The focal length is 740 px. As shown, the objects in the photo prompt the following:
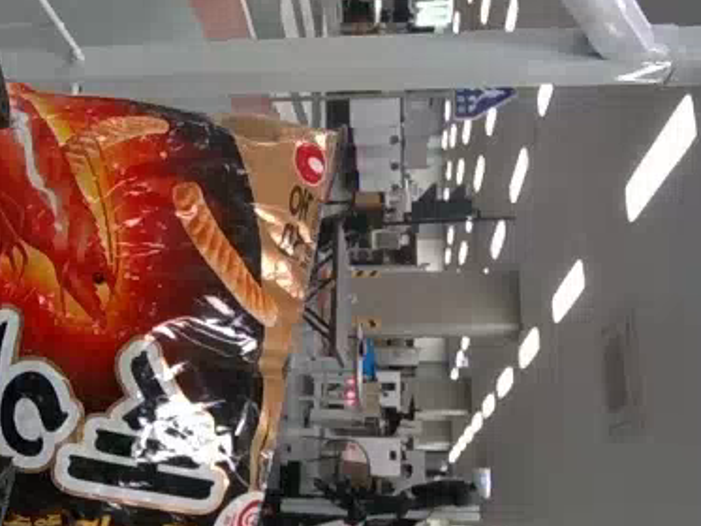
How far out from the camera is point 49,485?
0.613ft

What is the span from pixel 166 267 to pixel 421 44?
12.7cm

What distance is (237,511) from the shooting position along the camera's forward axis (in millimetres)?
211

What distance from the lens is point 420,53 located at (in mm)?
270

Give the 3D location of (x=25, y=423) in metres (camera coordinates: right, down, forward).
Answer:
(-0.086, 0.043, 0.188)

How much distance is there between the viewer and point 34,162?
211 millimetres

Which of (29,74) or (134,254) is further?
(29,74)

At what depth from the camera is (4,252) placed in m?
0.200

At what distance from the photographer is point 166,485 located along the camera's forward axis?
0.653 feet

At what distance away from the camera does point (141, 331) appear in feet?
0.672

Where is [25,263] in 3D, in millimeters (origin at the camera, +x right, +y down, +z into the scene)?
(-91, 0, 201)

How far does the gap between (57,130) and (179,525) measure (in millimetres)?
121

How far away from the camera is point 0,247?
20.1 centimetres

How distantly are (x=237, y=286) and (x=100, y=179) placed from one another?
0.051 m

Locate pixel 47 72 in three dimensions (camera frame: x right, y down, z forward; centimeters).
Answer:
(-11.9, -7.5, 28.5)

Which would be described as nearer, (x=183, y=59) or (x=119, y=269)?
(x=119, y=269)

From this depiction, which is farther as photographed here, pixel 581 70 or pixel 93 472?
pixel 581 70

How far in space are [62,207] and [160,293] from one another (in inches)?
1.49

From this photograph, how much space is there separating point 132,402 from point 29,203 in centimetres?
6.5

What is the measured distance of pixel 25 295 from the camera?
19.8 centimetres
